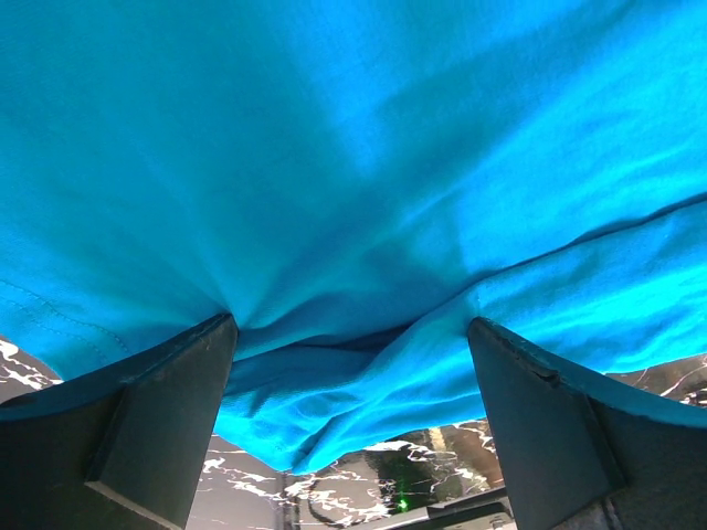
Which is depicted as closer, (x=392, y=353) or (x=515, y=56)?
(x=515, y=56)

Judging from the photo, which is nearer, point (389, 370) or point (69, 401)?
point (69, 401)

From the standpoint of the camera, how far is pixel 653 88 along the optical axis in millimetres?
104

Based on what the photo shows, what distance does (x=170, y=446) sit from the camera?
0.100 m

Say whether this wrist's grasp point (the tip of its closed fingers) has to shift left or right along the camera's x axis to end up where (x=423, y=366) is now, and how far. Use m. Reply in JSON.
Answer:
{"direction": "right", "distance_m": 0.026}

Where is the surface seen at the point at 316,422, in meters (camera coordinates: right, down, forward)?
(-0.015, 0.060, 0.167)

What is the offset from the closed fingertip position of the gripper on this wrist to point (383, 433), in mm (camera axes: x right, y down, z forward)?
(15, 53, 40)

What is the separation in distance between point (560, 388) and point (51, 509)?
0.296 ft

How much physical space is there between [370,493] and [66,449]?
1.033 ft

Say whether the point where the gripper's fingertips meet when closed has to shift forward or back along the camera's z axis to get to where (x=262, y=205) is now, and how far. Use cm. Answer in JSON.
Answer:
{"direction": "back", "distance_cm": 3.7}

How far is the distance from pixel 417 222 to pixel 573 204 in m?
0.048

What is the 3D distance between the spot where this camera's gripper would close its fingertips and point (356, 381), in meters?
0.020

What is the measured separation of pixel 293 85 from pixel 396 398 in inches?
4.82

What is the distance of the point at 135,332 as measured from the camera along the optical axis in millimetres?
134

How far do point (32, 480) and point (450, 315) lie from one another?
117 mm

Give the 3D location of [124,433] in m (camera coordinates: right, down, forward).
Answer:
(-0.043, 0.031, 0.080)

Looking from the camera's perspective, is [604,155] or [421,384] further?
[421,384]

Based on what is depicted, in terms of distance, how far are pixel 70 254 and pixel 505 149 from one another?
0.380 feet

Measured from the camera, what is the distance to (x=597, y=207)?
0.425ft

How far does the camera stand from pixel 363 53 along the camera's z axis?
86 millimetres

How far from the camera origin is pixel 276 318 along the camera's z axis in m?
0.140

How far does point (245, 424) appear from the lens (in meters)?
0.168

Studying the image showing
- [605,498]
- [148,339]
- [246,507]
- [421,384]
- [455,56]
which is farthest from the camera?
[246,507]

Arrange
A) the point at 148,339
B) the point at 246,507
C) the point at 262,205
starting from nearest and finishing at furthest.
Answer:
the point at 262,205 < the point at 148,339 < the point at 246,507

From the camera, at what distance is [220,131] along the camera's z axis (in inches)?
3.79

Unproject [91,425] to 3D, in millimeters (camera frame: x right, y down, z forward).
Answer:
(-44, 26, 70)

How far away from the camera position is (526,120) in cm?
10.3
